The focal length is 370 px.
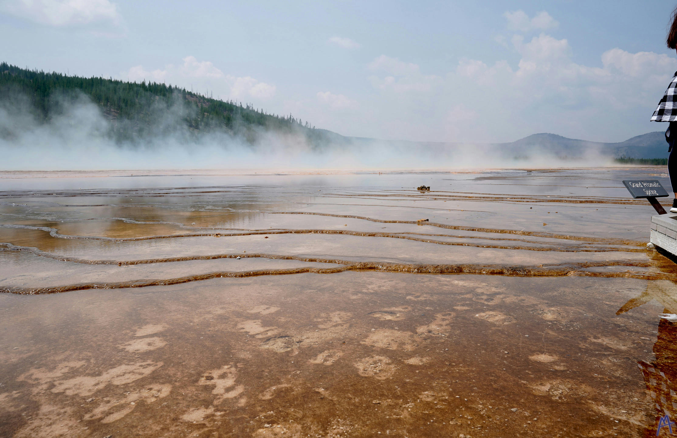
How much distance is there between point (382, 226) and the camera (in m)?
6.58

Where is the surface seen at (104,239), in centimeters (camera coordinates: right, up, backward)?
(-357, -31, -563)

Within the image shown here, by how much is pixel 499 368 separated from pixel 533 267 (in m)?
2.25

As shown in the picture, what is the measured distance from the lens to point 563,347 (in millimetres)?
2162

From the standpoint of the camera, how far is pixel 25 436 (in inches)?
59.0

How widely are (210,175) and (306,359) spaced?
125 ft

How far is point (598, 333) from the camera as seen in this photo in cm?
231

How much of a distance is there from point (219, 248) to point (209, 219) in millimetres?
2967

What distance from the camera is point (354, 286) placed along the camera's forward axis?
11.0ft

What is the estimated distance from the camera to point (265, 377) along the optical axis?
189 cm

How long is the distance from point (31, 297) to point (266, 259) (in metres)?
2.16

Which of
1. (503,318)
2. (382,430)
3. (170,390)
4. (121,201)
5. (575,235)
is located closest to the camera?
(382,430)

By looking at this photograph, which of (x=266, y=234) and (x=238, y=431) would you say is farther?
(x=266, y=234)

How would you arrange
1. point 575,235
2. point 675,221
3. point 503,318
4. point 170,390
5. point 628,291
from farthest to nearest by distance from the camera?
point 575,235 > point 675,221 > point 628,291 > point 503,318 > point 170,390

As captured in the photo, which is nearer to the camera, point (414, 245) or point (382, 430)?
point (382, 430)

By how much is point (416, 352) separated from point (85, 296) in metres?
2.86

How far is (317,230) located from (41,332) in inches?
161

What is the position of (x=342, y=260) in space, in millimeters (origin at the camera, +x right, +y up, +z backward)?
(43, -474, -4176)

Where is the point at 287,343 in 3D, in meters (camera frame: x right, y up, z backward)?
(-0.31, -0.76, -2.26)

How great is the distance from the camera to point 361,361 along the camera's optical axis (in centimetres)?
203

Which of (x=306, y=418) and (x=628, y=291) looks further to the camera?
(x=628, y=291)

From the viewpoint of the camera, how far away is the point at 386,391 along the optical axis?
174 cm

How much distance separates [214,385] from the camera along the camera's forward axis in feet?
5.98
